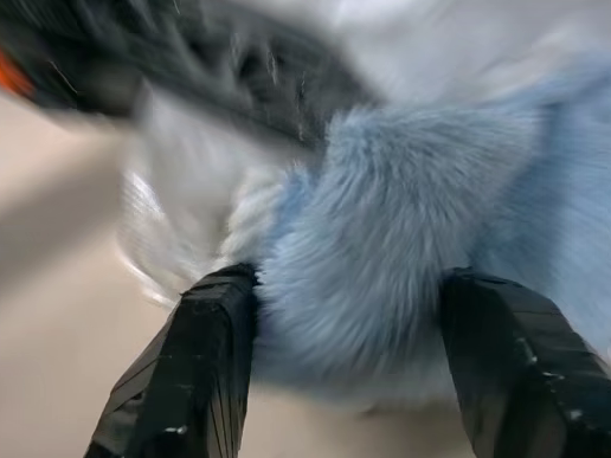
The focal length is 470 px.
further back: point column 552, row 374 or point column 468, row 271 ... point column 468, row 271
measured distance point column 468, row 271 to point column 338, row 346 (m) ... 0.03
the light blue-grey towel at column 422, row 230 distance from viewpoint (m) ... 0.08
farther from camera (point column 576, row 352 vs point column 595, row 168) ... point column 595, row 168
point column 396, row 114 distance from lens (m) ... 0.08
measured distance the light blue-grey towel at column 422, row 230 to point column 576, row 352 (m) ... 0.03
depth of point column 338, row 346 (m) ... 0.08
